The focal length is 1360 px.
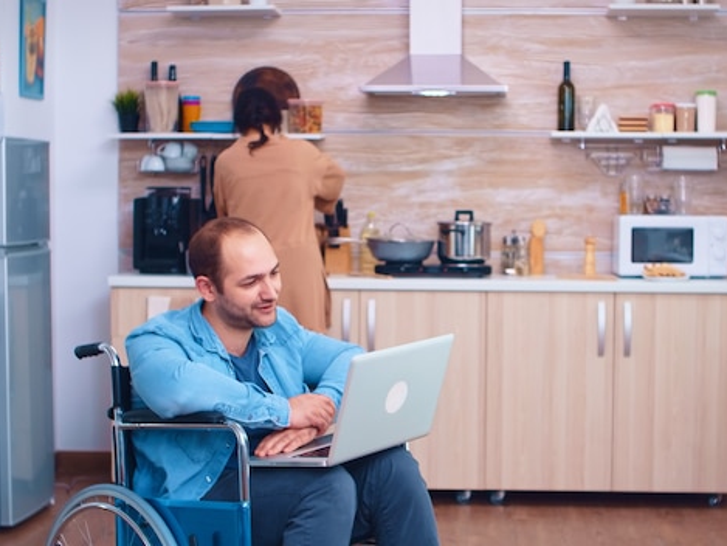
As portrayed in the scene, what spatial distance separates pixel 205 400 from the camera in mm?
2676

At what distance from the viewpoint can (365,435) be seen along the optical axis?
8.69 feet

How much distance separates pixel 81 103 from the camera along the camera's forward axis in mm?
5605

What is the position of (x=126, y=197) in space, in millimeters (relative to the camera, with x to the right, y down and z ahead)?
(-974, -309, 5635)

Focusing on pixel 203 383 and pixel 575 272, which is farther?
pixel 575 272

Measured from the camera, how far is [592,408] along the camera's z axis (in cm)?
507

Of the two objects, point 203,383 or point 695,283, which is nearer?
point 203,383

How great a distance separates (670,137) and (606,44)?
476 millimetres

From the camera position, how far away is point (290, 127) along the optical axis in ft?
17.9

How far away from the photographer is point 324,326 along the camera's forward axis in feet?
15.7

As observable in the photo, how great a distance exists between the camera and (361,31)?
5.49m

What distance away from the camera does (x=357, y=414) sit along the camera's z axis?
2589 mm

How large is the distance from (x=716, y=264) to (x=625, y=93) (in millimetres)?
788

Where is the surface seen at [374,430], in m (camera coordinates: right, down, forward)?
(0.02, 0.31, 2.67)

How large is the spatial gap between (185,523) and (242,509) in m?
0.15

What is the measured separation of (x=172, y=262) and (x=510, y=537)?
1651 mm

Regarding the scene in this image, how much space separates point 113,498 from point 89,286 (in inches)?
116

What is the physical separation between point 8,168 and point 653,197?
2469mm

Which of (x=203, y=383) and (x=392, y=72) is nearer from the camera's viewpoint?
(x=203, y=383)

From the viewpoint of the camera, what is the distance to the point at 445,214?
5532mm

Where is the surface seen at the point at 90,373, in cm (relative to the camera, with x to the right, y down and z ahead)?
(-113, 41, 569)
